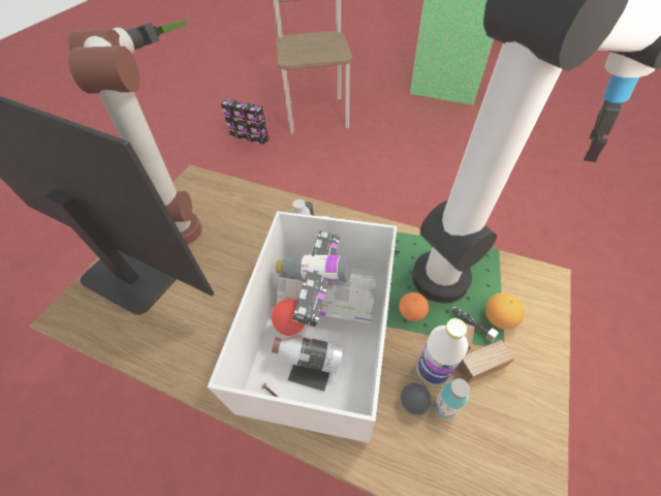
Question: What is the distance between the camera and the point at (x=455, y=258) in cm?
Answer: 68.2 centimeters.

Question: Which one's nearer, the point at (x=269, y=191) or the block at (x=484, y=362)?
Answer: The block at (x=484, y=362).

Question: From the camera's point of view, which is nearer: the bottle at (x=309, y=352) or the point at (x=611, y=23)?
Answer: The point at (x=611, y=23).

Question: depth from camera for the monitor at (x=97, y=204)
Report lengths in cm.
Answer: 63.6 centimeters.

